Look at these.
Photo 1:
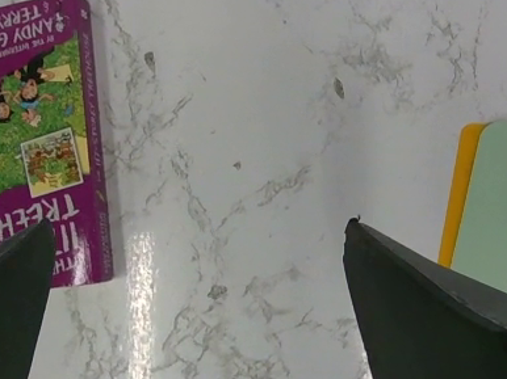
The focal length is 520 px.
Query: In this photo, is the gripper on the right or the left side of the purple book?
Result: right
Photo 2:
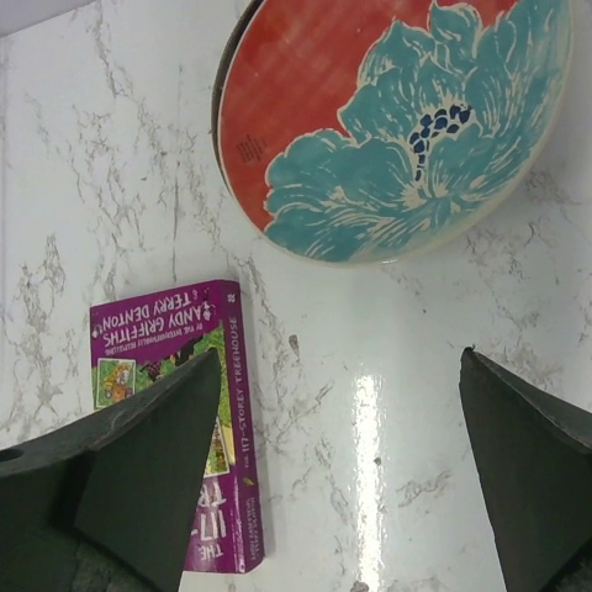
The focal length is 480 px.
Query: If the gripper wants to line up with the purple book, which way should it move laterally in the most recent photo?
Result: left
